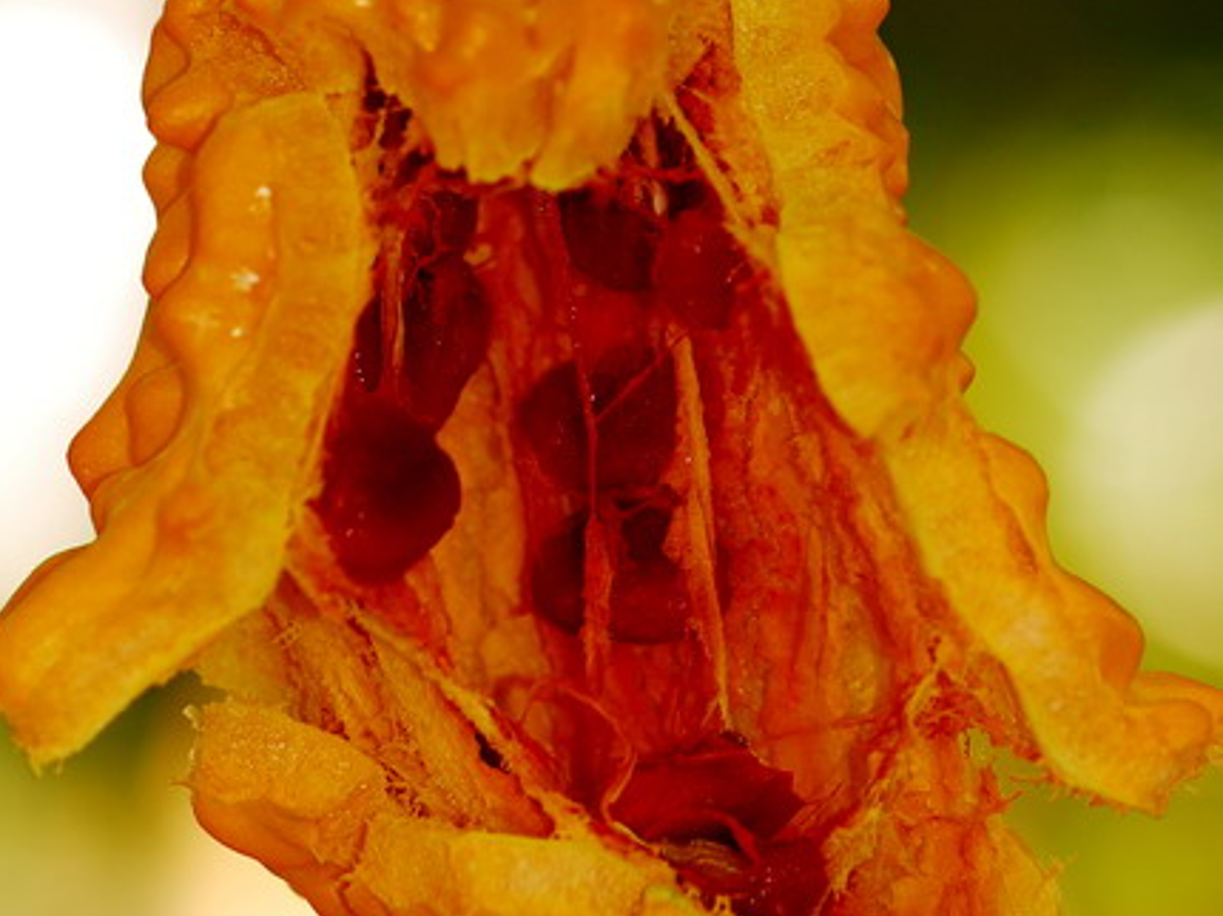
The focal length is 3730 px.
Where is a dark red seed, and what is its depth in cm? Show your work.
Location: (706, 795)
Edge pixels: (615, 800), (794, 792)
Size in pixels = √((794 - 615)² + (800 - 792)²) = 179 px
True size ≈ 1.2 cm
Depth = focal length · true size / size in pixels = 3730 · 1.2 / 179 = 25.0 cm
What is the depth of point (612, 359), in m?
0.257
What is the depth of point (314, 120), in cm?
23.2
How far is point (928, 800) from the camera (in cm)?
24.8
